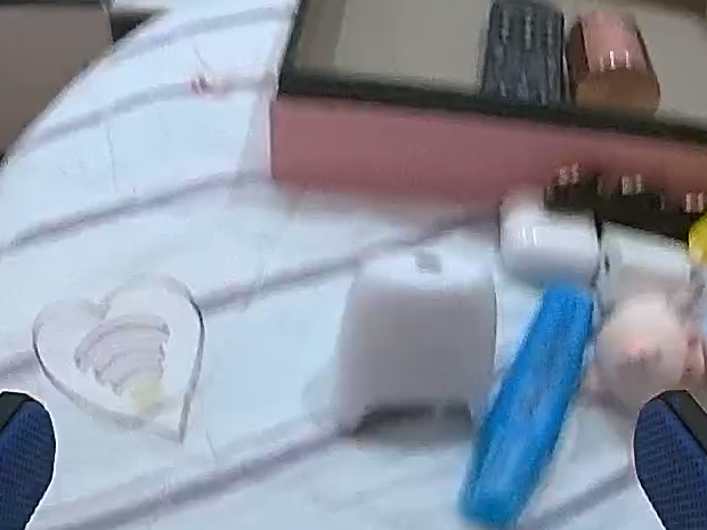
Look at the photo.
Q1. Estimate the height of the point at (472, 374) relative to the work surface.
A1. 2.2 centimeters

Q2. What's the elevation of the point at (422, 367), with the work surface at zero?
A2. 2.5 centimeters

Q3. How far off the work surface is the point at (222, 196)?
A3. 0.0 centimeters

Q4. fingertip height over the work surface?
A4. 10.0 centimeters

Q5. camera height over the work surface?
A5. 21.7 centimeters

